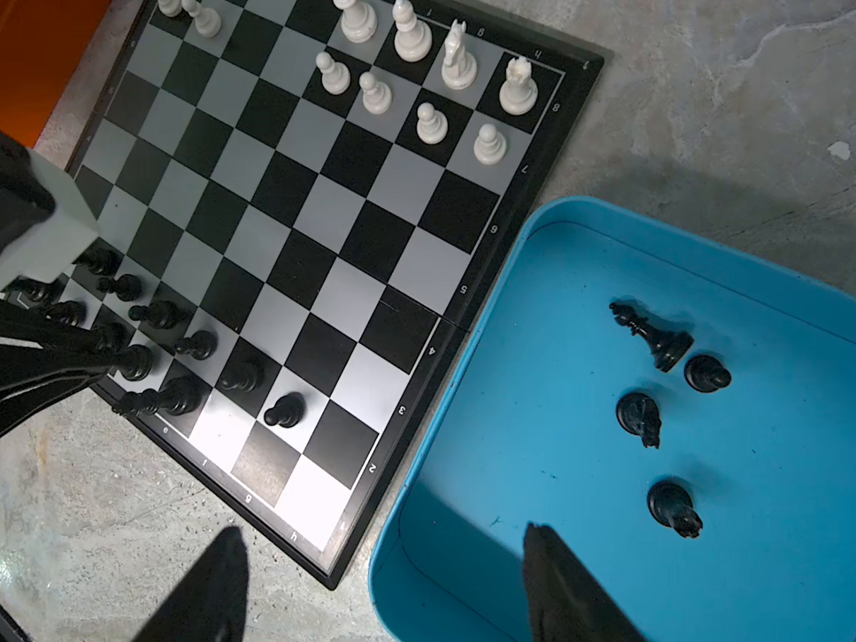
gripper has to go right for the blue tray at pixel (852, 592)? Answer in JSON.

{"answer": true}

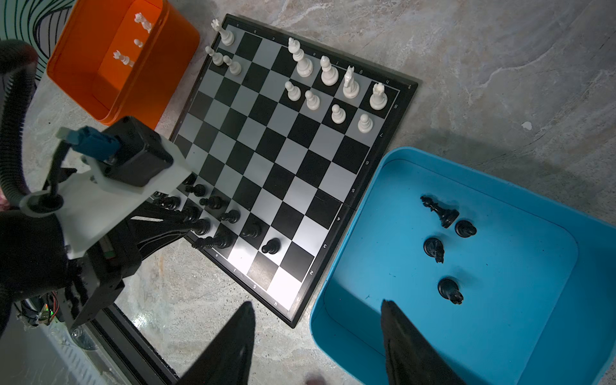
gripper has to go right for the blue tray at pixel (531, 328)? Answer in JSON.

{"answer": true}

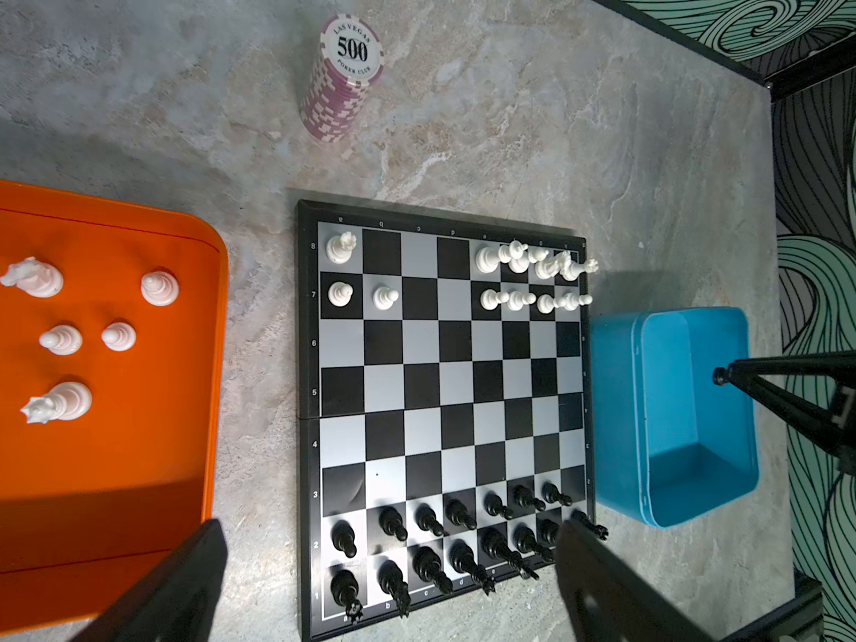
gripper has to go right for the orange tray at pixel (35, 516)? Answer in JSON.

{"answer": false}

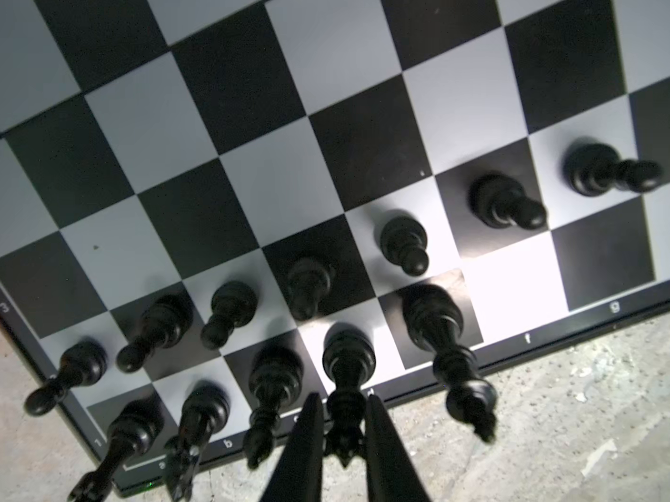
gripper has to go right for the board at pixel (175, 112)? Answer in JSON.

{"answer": false}

